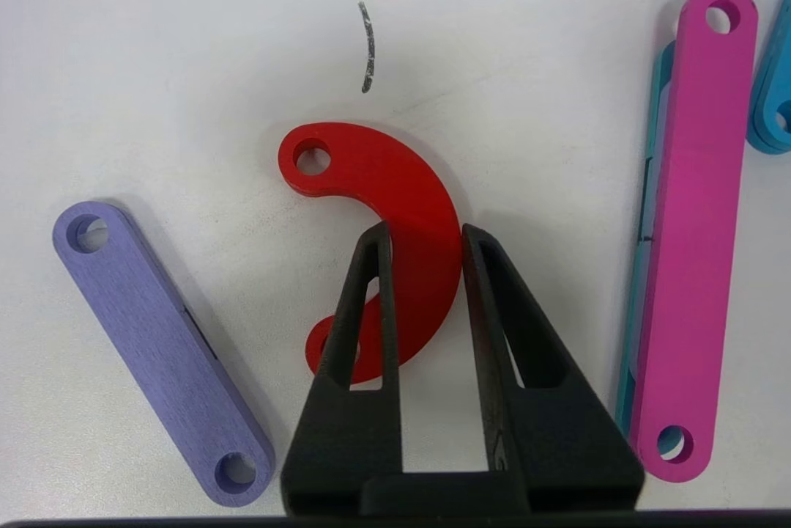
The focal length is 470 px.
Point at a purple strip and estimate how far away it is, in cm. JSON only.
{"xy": [160, 353], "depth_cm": 11.9}
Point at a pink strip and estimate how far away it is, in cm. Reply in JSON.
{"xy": [694, 243], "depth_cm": 12.2}
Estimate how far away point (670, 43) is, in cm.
13.9
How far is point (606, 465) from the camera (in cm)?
6.6
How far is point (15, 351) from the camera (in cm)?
12.6
